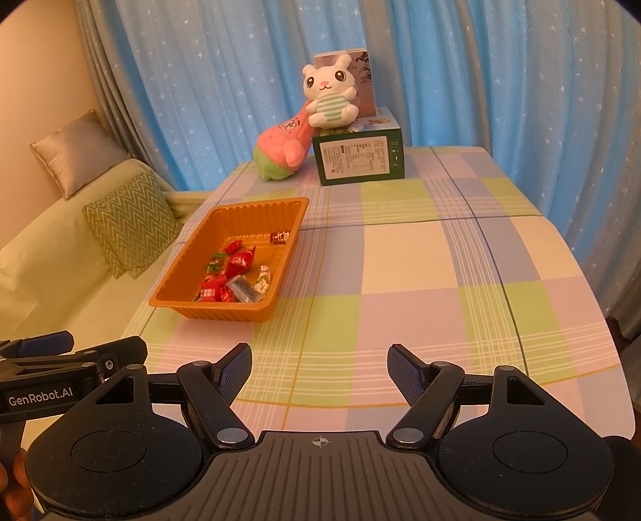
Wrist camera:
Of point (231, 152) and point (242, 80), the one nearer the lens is point (242, 80).
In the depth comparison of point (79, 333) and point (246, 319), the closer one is point (246, 319).
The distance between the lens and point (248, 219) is 59.0 centimetres.
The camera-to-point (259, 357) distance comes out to 39.5 centimetres.
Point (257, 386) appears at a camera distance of 36.3 centimetres.
